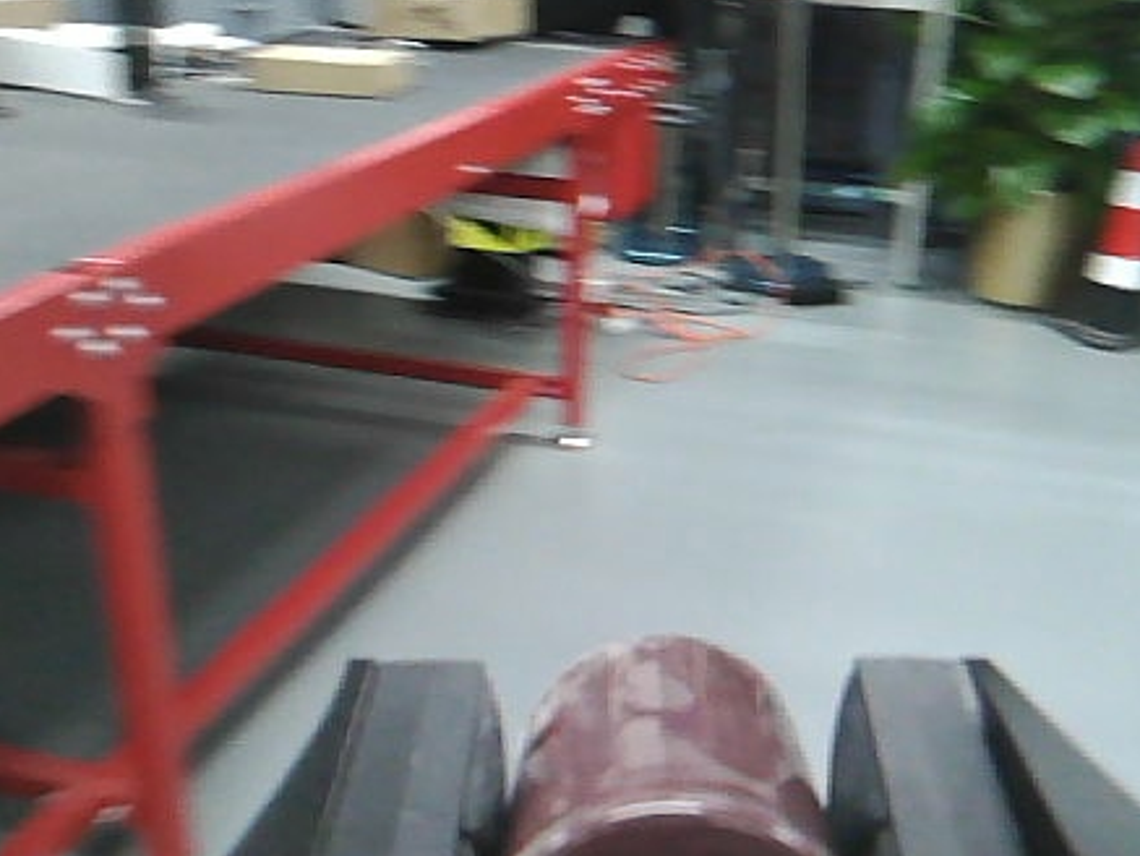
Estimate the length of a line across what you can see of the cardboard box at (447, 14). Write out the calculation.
True span ≈ 34.4 cm
Opposite edges: (366, 14), (533, 14)
Apparent span = 533 - 366 = 167 px
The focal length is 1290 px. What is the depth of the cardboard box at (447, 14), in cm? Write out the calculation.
Depth = focal length · true span / apparent span = 1290 · 34.4 / 167 = 265.7 cm
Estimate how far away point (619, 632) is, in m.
1.947
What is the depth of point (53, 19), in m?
2.322
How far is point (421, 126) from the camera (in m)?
1.848
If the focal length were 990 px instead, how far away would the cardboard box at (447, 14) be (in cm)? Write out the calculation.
Depth = focal length · true span / apparent span = 990 · 34.4 / 167 = 203.9 cm
